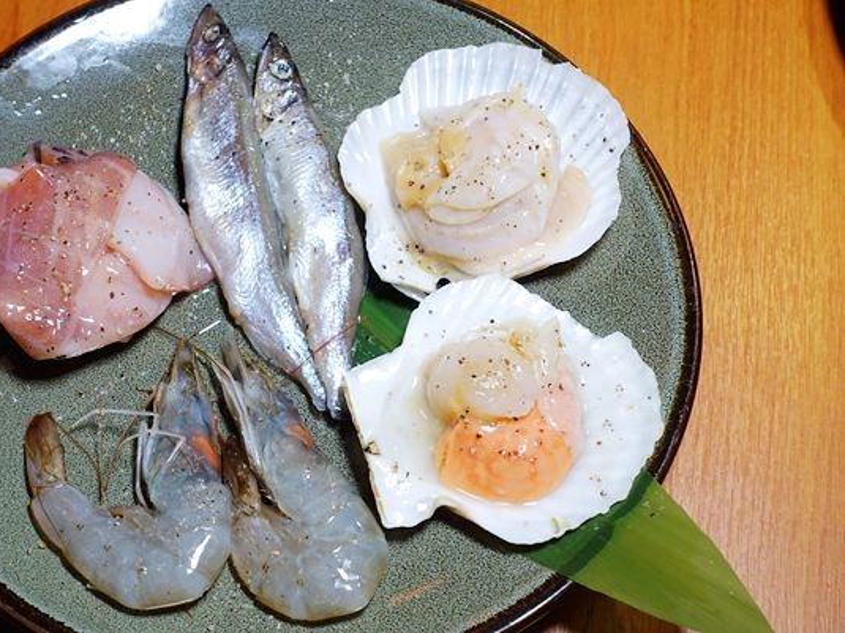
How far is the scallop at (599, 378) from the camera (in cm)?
51.7
